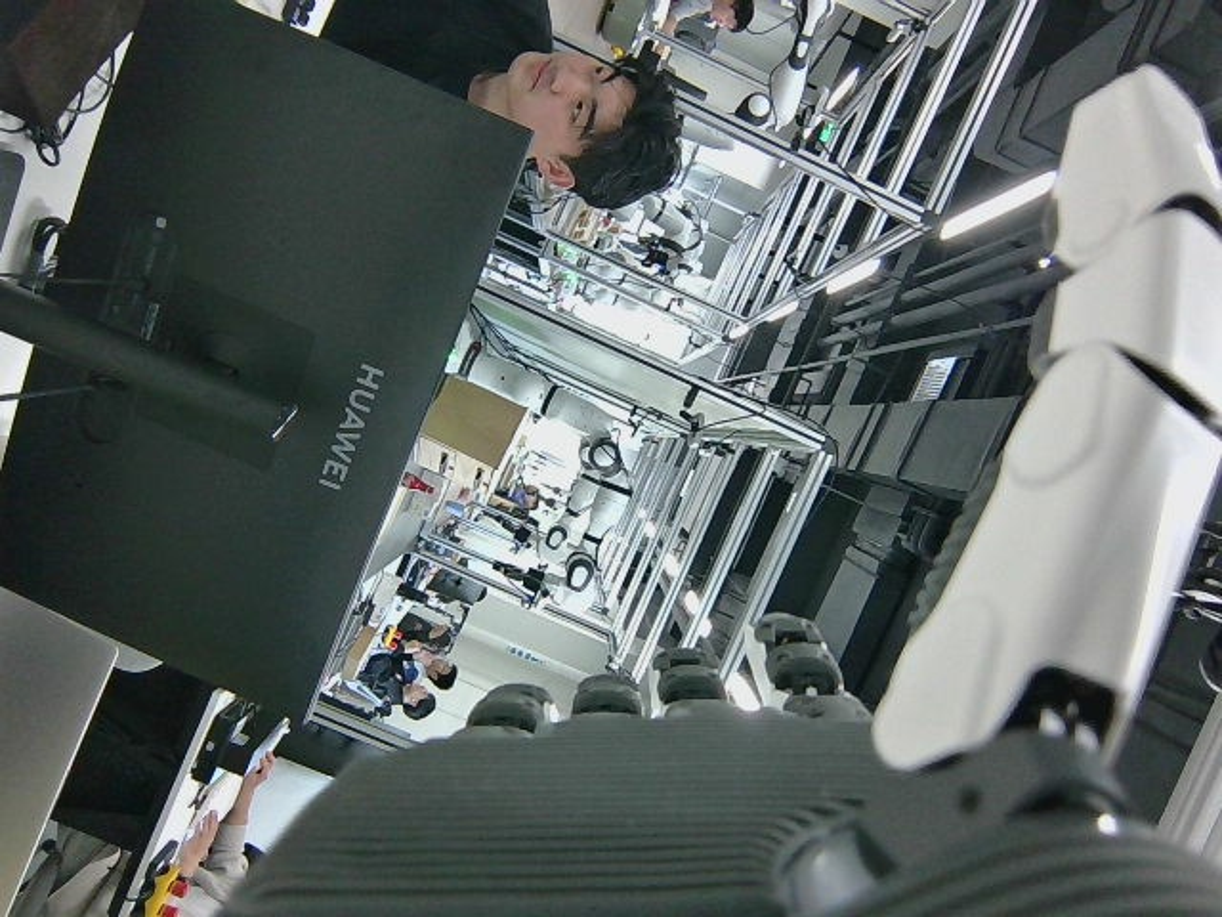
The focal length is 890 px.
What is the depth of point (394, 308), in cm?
68.9
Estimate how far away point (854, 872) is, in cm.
8.7
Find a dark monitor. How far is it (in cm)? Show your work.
Position in the image: (329, 191)
Endpoints: (119, 639), (347, 51)
Apparent span = √((347 − 119)² + (639 − 51)²) = 631 px
Actual span ≈ 52.4 cm
Distance from the camera = focal length × actual span / apparent span = 890 × 52.4 / 631 = 73.9 cm
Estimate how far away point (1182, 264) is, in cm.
10.1
